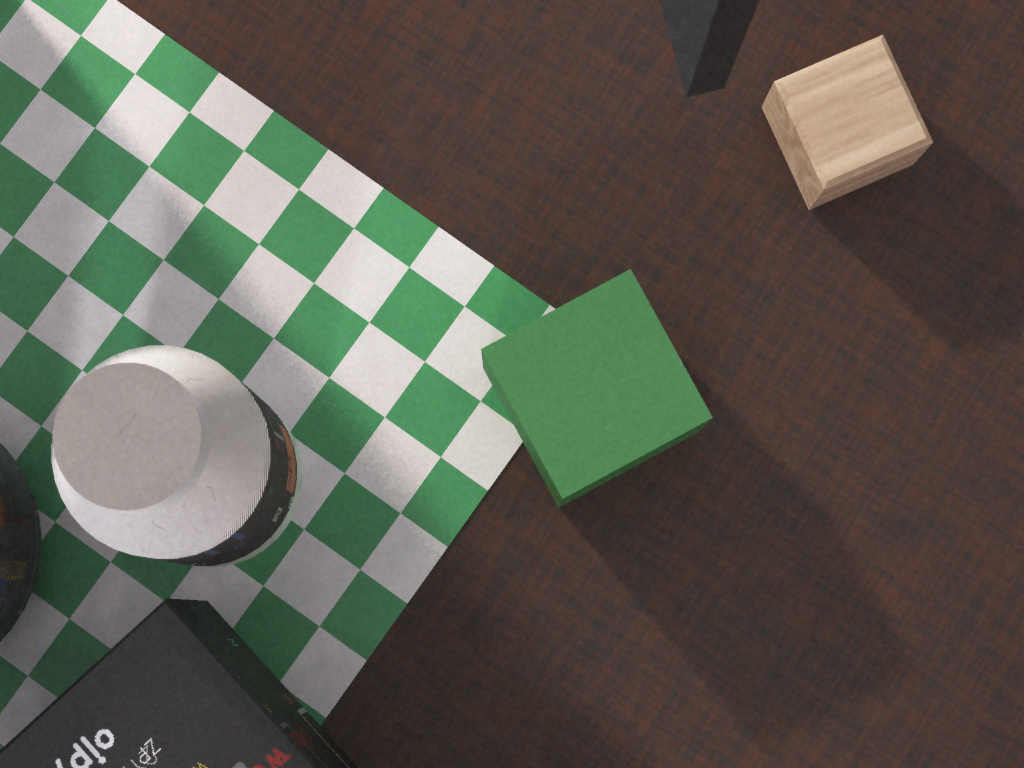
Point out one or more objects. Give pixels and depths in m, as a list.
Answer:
- bottle (174, 459): 0.435 m

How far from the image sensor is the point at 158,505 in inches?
17.26

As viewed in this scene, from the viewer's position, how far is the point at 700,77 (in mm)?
425

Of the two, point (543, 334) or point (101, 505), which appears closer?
point (101, 505)

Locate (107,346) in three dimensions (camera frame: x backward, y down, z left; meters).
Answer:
(-0.565, -0.010, 0.106)

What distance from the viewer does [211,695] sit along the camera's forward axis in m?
0.487

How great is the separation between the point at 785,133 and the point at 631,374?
82mm

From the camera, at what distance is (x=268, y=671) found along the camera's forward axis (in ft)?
1.802

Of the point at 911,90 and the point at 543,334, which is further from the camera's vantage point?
the point at 911,90

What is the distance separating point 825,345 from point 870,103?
6.5 centimetres

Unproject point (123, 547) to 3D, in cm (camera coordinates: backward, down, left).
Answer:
(-46.9, 3.5, 8.4)

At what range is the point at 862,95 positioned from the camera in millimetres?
542

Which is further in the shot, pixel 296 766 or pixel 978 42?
pixel 978 42

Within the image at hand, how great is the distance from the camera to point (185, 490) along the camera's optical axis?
1.453ft

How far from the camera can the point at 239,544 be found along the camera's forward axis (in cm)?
51.0

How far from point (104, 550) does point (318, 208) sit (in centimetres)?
10.5

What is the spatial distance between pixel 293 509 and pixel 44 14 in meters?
0.148

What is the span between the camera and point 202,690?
1.598 feet
